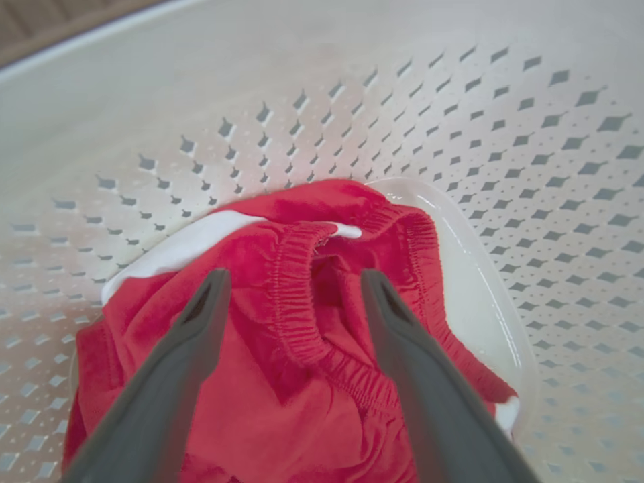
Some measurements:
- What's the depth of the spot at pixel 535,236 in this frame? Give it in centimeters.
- Around 17.1 cm
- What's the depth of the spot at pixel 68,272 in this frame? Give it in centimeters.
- Around 11.2 cm
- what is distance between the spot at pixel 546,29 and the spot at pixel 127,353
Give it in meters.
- Around 0.182 m
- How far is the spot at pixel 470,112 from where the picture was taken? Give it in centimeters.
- Around 14.3 cm
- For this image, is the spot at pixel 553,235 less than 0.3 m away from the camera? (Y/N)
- Y
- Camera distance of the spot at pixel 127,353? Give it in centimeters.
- Around 12.4 cm
